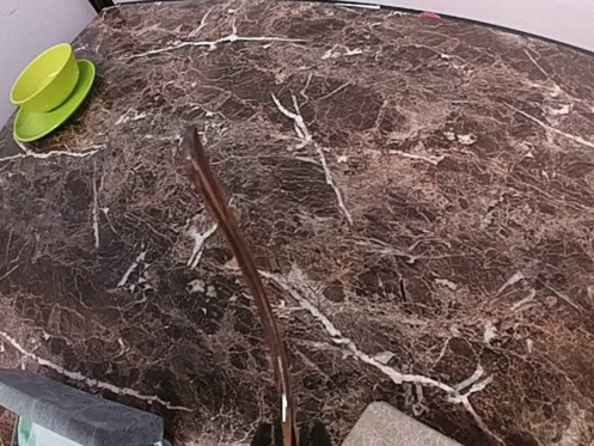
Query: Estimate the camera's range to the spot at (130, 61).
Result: Looks like 506mm.
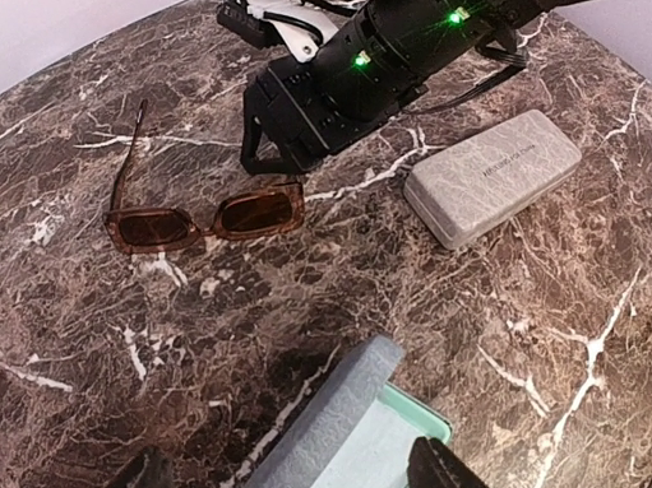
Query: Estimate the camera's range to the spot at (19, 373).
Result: Looks like 253mm.
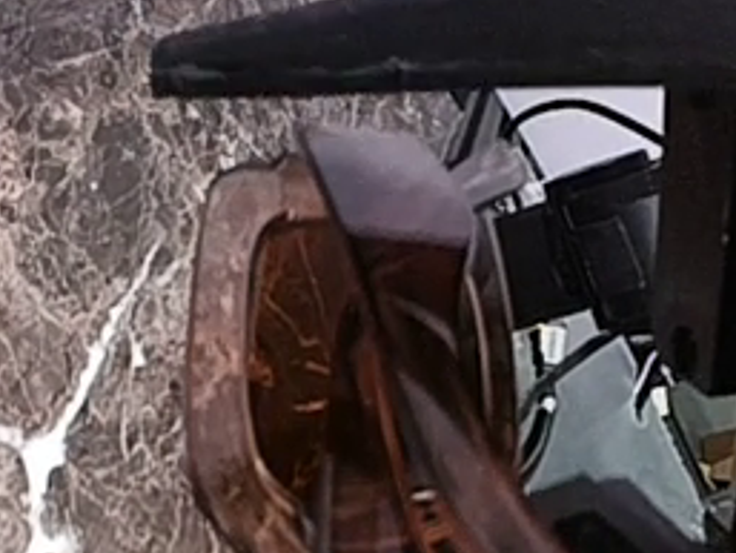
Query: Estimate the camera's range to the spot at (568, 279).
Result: Looks like 477mm.
